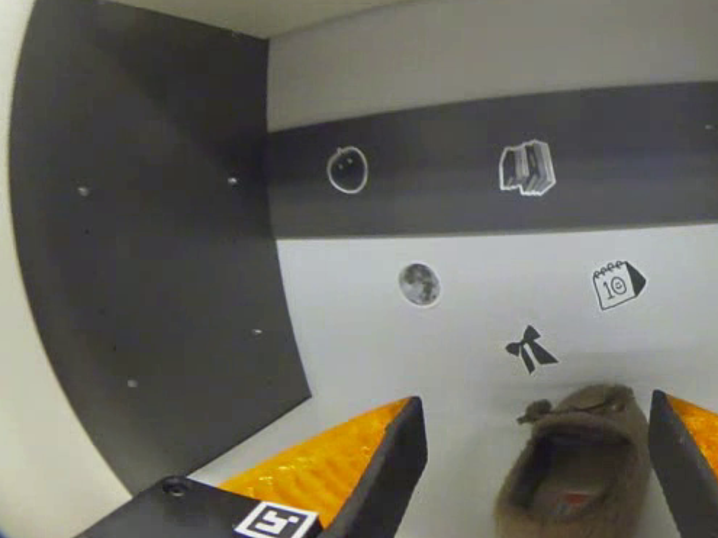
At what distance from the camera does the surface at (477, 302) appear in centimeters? 38.5 centimeters
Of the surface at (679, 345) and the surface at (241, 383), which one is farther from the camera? the surface at (241, 383)
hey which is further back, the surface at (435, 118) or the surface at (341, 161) the surface at (341, 161)
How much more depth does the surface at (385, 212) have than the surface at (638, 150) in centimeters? 12.3 centimeters
